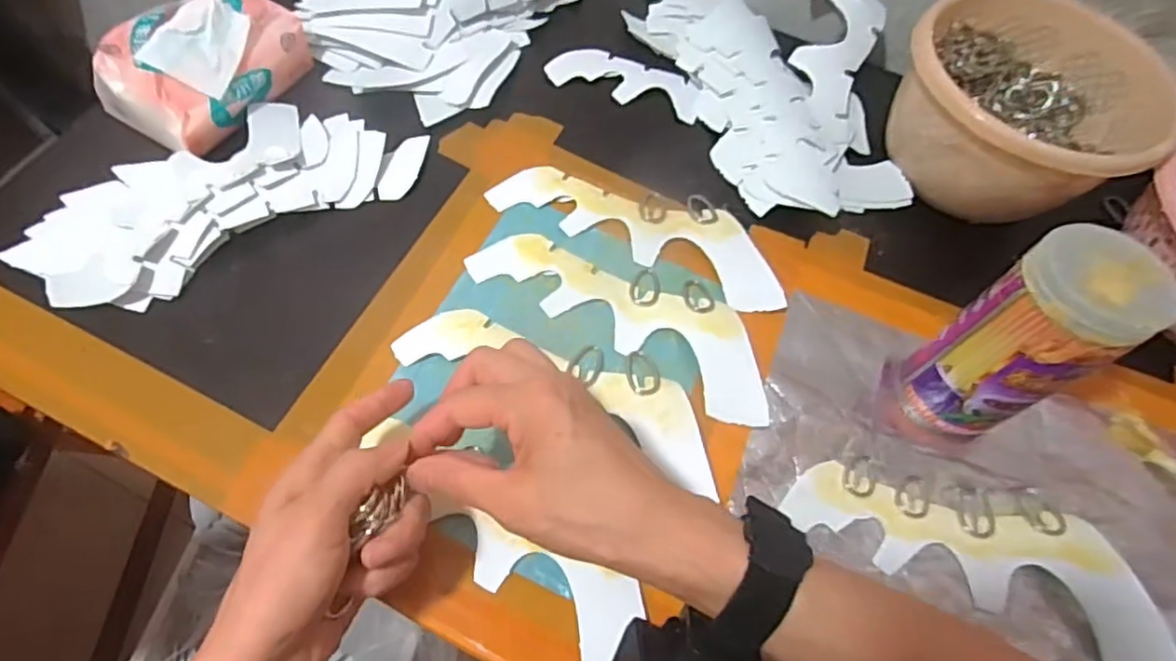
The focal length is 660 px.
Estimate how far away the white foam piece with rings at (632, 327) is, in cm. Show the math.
Opposite edges: (477, 252), (769, 420)
Physical size ≈ 23.1 cm
Apparent size = sqrt((769 - 477)^2 + (420 - 252)^2) = 337 px
Distance = focal length * physical size / apparent size = 660 * 23.1 / 337 = 45.2 cm
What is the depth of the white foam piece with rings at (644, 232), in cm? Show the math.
Opposite edges: (497, 185), (786, 304)
Physical size ≈ 23.3 cm
Apparent size = sqrt((786 - 497)^2 + (304 - 185)^2) = 313 px
Distance = focal length * physical size / apparent size = 660 * 23.3 / 313 = 49.1 cm
